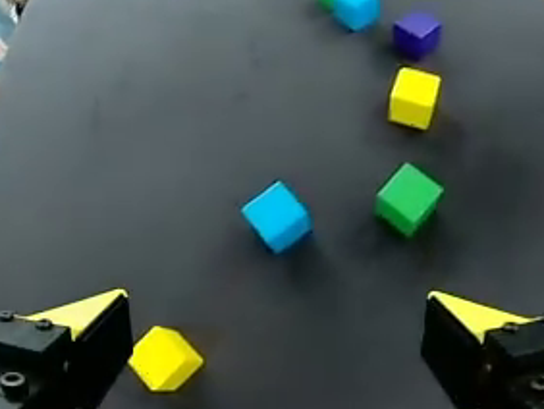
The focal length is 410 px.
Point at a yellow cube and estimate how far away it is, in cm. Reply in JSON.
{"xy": [413, 97], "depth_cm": 28.2}
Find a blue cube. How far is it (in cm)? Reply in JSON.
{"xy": [276, 213], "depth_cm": 25.7}
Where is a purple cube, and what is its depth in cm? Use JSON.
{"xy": [417, 33], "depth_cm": 31.3}
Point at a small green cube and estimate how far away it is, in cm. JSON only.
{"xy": [408, 197], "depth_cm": 24.5}
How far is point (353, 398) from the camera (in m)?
0.212
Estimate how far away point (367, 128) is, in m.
0.311
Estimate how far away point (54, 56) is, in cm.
45.5
